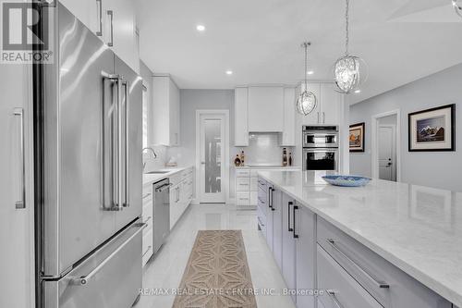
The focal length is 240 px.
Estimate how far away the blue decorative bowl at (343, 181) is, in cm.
195.1
